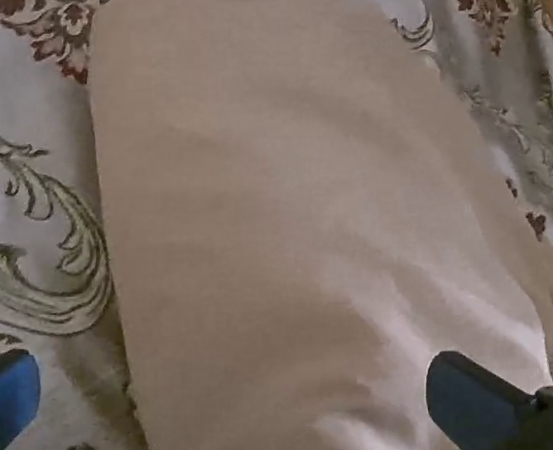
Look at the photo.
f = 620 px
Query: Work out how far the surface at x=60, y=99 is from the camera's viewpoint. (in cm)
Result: That's 29.8 cm.
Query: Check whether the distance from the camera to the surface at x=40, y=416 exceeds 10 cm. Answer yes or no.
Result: yes
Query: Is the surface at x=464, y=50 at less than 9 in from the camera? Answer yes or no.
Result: no
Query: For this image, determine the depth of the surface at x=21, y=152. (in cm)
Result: 26.8 cm from the camera.
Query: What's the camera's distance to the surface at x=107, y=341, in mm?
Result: Around 233 mm.
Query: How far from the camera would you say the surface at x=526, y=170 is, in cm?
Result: That's 45.8 cm.
